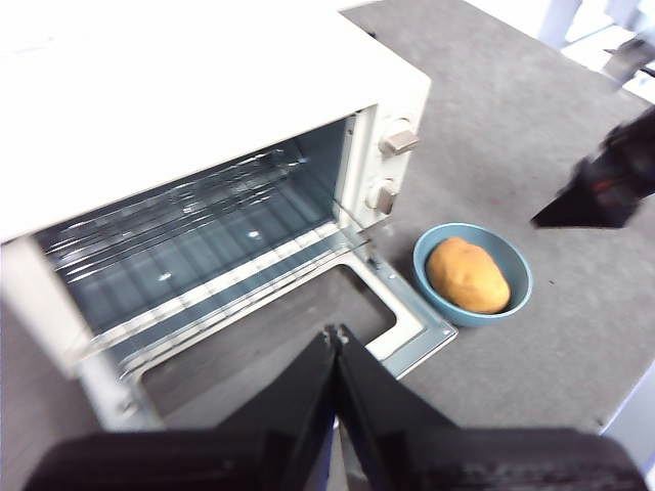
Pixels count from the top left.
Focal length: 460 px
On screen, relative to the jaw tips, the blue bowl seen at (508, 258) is higher.
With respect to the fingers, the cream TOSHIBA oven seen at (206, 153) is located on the left.
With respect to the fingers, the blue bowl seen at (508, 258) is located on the right.
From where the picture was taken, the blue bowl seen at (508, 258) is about 50.6 cm away.
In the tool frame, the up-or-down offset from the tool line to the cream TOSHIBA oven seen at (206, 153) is 1.8 cm up.
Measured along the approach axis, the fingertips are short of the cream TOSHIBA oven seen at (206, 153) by 21.7 cm.
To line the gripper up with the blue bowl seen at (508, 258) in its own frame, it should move 18.7 cm right and 11.8 cm down.
